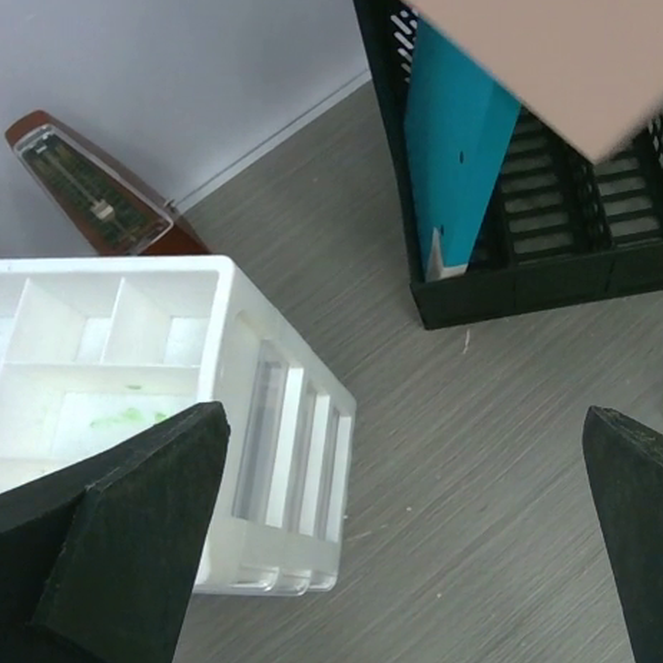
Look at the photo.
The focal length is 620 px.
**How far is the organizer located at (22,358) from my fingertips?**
Approximately 11.2 in

